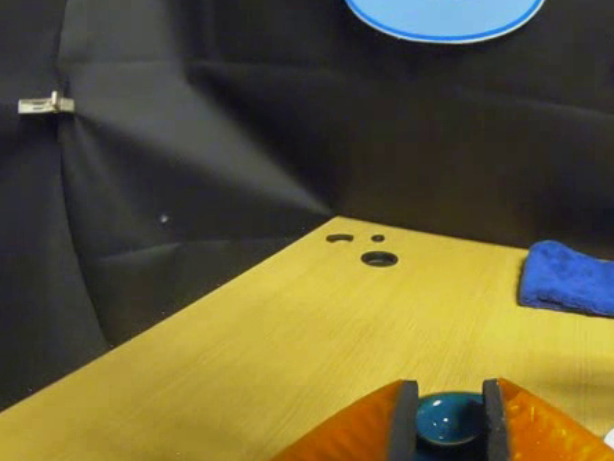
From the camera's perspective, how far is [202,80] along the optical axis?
2.407 feet

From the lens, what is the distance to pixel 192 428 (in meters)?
0.33

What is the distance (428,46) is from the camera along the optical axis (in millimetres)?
538

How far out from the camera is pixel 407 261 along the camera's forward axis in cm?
64.4

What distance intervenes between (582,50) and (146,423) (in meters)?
0.68

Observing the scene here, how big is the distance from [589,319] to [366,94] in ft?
1.58

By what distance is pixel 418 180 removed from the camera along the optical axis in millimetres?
668

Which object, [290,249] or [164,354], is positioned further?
[290,249]

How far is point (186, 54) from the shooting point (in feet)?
2.34

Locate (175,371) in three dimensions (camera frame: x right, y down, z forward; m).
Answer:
(-0.135, 0.155, 0.397)

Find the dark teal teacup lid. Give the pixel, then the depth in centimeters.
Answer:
(449, 421), 12.1 centimeters

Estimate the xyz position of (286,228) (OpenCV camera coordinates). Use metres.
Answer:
(-0.040, -0.004, 0.828)

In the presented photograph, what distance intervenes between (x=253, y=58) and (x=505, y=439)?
28.05 inches

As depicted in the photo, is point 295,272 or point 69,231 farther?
point 69,231

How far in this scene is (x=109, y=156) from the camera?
0.72 metres

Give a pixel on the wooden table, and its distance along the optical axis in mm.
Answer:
[247,356], 431 mm

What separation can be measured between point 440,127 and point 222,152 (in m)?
0.39

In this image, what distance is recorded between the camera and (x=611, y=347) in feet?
1.28

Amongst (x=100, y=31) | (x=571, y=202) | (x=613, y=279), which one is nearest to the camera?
(x=613, y=279)
